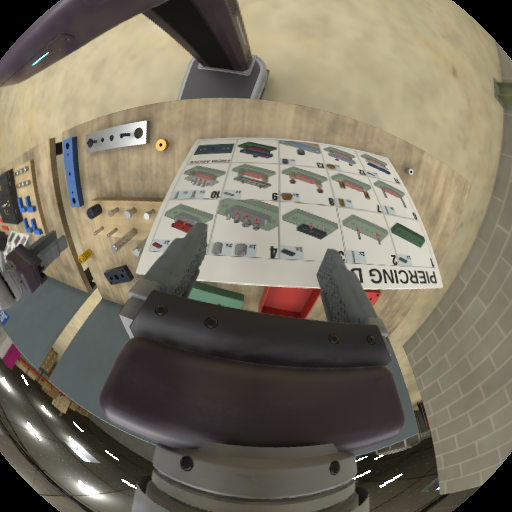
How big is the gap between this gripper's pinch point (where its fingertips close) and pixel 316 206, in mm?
136

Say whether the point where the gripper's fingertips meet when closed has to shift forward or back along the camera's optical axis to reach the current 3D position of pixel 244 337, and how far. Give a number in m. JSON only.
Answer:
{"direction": "back", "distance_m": 0.096}

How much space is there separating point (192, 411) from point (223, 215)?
22.8cm

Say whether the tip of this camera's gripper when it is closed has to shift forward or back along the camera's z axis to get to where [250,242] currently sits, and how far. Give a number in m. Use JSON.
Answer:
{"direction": "forward", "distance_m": 0.069}

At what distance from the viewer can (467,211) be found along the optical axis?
100.9 cm

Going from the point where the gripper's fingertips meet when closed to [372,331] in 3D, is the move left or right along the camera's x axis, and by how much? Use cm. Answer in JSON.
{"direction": "right", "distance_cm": 4.0}

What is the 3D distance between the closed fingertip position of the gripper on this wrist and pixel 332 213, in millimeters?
141

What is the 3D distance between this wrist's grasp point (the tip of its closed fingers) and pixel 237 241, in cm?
7.7

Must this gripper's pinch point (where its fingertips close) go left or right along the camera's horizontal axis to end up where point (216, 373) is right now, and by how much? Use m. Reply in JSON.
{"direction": "left", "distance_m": 0.018}

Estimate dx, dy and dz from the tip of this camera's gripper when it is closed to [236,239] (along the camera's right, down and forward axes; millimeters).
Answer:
(-31, -15, 71)

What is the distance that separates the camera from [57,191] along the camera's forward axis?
1.386 ft

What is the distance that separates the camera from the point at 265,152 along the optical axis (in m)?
0.311

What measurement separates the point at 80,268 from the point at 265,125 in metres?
0.906

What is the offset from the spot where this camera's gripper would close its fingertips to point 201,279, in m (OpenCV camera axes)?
(-0.066, 0.029, 0.049)

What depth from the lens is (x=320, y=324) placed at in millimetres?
67

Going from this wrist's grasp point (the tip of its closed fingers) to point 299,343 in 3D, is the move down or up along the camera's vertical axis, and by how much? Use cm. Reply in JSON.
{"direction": "down", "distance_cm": 3.3}

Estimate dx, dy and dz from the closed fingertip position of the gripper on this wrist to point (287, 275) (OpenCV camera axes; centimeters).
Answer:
(2.5, 2.5, 5.0)

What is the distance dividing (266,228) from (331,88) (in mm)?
1185

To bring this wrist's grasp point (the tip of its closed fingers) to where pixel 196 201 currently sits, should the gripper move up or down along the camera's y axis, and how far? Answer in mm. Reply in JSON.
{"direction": "up", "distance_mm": 72}

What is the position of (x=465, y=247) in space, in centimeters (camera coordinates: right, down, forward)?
(223.1, -9.0, 119.6)
